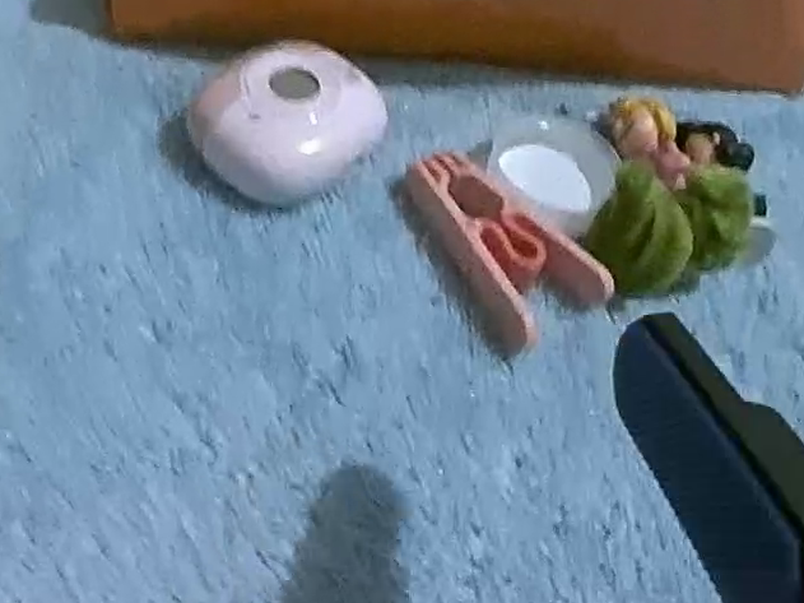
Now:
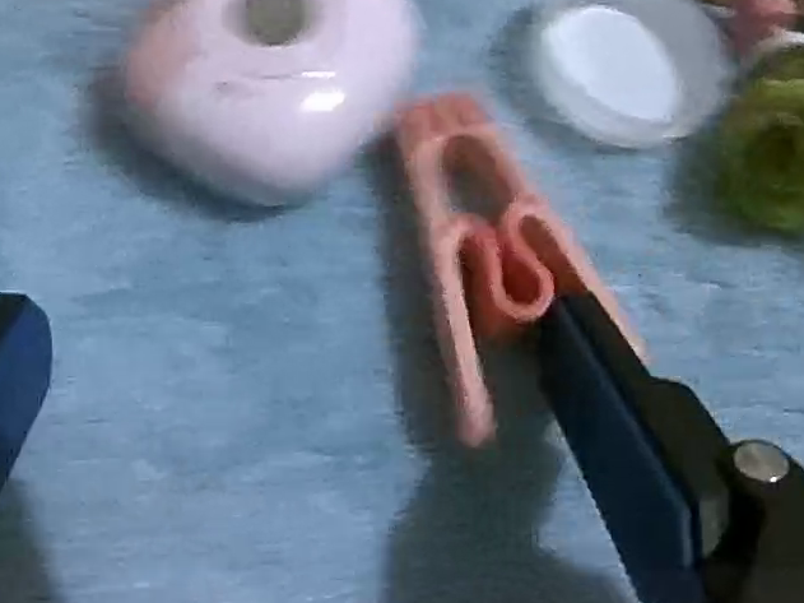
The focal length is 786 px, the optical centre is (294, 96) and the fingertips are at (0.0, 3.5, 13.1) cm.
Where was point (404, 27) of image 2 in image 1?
[377, 114]
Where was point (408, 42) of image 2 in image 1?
[378, 124]
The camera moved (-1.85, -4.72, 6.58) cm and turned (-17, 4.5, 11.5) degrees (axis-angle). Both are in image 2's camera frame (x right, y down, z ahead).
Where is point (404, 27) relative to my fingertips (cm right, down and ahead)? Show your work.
Same point in image 1: (377, 114)
Lens distortion: small
Without the rotation = (377, 114) rotated by (17, -4.5, -11.5) degrees = (295, -134)
Shift in y = -134 - 27 = -161 px
Pixels from centre = -134 - 96 = -230 px
Depth = (focal length * move down - pixels from centre * move ahead) / shift = (786 * (-4.72) - (-230) * 6.58) / (-161) = (-3709.92 - (-1513.4)) / (-161) = -2196.52 / (-161) = 13.6 cm
Right of the camera = (x - centre x) * depth / focal length = (404 - 294) * 13.6 / 786 = 1.9 cm
Down from the camera = (y - centre y) * depth / focal length = (27 - 96) * 13.6 / 786 = -1.2 cm
Offset = (right, down, depth) - fingertips = (1.9, -1.2, 13.6) - (0.0, 3.5, 13.1) = (1.9, -4.7, 0.5) cm
Between the fingers? no
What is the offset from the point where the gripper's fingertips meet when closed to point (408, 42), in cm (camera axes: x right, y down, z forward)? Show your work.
Same point in image 1: (378, 124)
Lens distortion: small
Without the rotation = (378, 124) rotated by (17, -4.5, -11.5) degrees = (298, -124)
Shift in y = -124 - 42 = -166 px
Pixels from centre = -124 - 96 = -220 px
Depth = (focal length * move down - pixels from centre * move ahead) / shift = (786 * (-4.72) - (-220) * 6.58) / (-166) = (-3709.92 - (-1447.6)) / (-166) = -2262.32 / (-166) = 13.6 cm
Right of the camera = (x - centre x) * depth / focal length = (408 - 294) * 13.6 / 786 = 2.0 cm
Down from the camera = (y - centre y) * depth / focal length = (42 - 96) * 13.6 / 786 = -0.9 cm
Offset = (right, down, depth) - fingertips = (2.0, -0.9, 13.6) - (0.0, 3.5, 13.1) = (2.0, -4.4, 0.5) cm
Between the fingers? no
